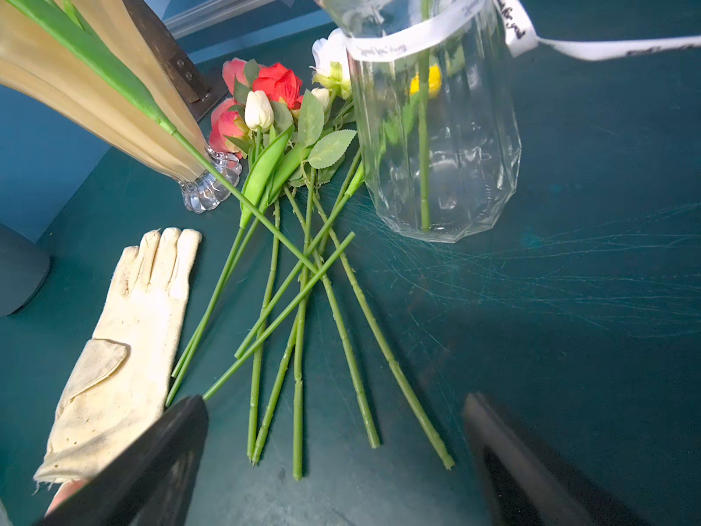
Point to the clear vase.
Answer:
[437,159]

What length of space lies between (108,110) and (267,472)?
31.9 cm

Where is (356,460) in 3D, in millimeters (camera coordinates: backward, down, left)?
(-196, 118, -3)

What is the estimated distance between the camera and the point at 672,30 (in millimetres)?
264

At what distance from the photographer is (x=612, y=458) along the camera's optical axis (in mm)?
161

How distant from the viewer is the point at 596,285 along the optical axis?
0.647 feet

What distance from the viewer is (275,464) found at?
8.24 inches

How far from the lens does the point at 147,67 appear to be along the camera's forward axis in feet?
0.86

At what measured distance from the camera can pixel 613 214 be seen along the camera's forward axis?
21.3 cm

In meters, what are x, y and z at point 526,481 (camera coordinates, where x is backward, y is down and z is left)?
(-0.068, 0.044, -0.037)

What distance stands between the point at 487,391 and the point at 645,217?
0.15 m

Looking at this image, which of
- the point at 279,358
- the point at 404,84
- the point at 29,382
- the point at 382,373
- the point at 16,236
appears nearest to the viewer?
the point at 404,84

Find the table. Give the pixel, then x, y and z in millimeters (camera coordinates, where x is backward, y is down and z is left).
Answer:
(591,318), at (-190, 31, -144)

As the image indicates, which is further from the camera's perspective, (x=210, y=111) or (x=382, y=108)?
(x=210, y=111)

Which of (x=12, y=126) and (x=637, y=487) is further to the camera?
(x=12, y=126)

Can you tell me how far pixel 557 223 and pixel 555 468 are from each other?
0.472 ft

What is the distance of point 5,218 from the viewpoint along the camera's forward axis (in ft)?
1.69

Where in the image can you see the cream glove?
[128,342]

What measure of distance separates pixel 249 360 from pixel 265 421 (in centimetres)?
5.2

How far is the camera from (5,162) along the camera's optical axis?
0.50 m
